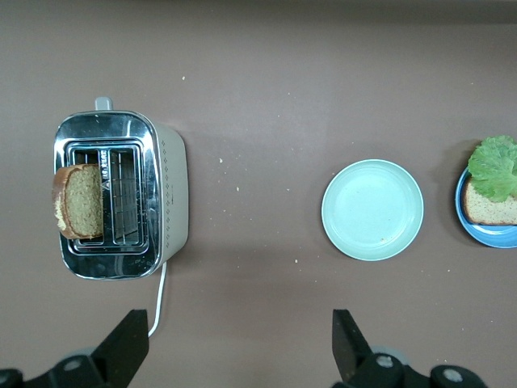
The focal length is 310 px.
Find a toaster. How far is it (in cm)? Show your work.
Location: (166, 194)
Opposite edges: (118, 111), (126, 279)
Span in the image = sqrt((126 - 118)^2 + (279 - 111)^2) = 168 px
True span ≈ 24.3 cm
Depth = focal length * true span / span in the image = 310 * 24.3 / 168 = 44.8 cm
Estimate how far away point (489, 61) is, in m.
0.605
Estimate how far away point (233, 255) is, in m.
0.640
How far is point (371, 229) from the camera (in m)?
0.625
